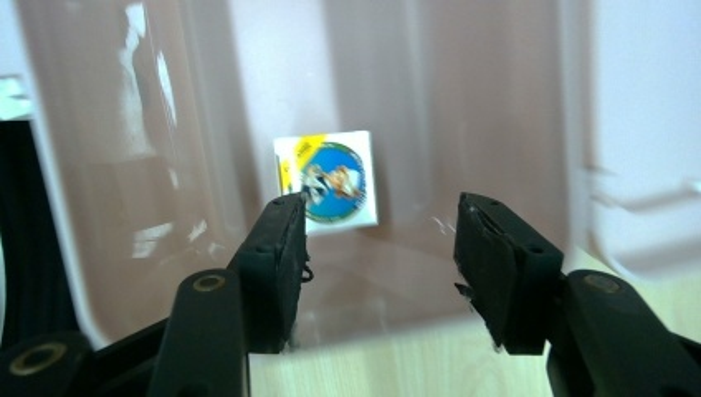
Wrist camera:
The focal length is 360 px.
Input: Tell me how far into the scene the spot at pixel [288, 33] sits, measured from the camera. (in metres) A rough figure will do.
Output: About 0.22 metres
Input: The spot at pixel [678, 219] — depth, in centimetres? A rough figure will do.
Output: About 26 centimetres
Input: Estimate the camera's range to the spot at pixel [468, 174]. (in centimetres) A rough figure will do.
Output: About 24 centimetres
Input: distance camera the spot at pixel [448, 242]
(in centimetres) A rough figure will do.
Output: About 25 centimetres
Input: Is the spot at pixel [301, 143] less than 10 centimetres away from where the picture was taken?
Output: Nope
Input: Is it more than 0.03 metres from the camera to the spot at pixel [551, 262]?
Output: Yep
